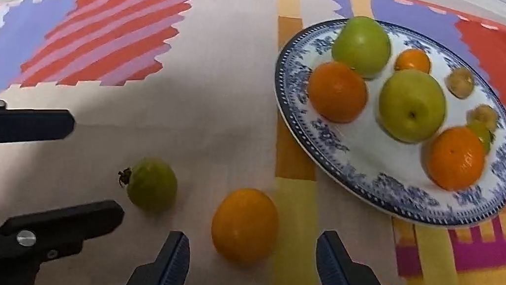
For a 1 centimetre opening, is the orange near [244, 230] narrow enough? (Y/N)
N.
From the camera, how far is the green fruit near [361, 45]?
Approx. 20.6 centimetres.
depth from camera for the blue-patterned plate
Approx. 17.6 centimetres.
